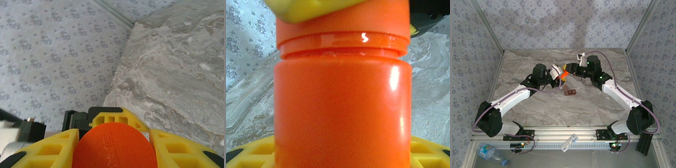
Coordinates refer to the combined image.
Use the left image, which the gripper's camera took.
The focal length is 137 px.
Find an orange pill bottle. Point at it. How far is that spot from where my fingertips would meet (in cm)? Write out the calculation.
Where the fingertips would meet: at (113, 136), depth: about 9.3 cm
Orange pill bottle: at (114, 147), depth: about 7.8 cm
Forward = object depth - fingertip depth = 7.8 - 9.3 = -1.5 cm
Right of the fingertips: about 0.0 cm
Down from the fingertips: about 0.1 cm
Total distance = sqrt(forward^2 + right^2 + down^2) = sqrt((-1.5)^2 + 0.0^2 + 0.1^2) = 1.5 cm
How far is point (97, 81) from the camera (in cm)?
75.2
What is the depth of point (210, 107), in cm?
30.1
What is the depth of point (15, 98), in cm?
58.5
